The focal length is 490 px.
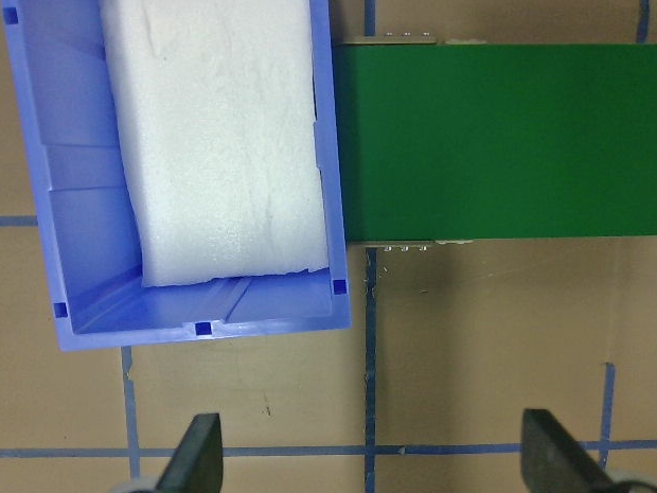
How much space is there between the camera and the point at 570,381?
19.17 inches

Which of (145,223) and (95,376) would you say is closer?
(145,223)

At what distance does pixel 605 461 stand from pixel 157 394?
0.460m

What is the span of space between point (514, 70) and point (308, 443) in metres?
0.388

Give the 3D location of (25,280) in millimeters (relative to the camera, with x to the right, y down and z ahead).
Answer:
(-287, 32, 466)

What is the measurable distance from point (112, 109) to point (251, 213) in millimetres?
144

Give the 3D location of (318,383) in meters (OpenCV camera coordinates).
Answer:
(-0.010, 0.135, 0.484)

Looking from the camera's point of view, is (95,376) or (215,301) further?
(95,376)

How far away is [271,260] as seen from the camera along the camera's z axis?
0.429 metres

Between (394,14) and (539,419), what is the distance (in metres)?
0.387

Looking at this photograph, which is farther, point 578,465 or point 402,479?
point 402,479

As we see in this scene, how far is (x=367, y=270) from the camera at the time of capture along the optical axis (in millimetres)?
466

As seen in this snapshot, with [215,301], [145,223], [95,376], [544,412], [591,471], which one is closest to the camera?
[591,471]

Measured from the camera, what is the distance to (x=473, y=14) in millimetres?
430

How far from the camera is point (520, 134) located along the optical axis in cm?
37.8

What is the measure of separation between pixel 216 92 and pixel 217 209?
0.096 m

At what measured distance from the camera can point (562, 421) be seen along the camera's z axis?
49.4cm

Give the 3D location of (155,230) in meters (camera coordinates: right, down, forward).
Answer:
(-0.149, -0.014, 0.423)

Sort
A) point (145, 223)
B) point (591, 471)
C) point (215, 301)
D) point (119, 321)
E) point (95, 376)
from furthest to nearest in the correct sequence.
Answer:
1. point (95, 376)
2. point (145, 223)
3. point (215, 301)
4. point (119, 321)
5. point (591, 471)

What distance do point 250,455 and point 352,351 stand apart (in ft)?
0.493

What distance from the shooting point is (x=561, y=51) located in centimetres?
36.9

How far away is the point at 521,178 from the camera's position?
0.383 metres

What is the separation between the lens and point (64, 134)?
0.339 metres
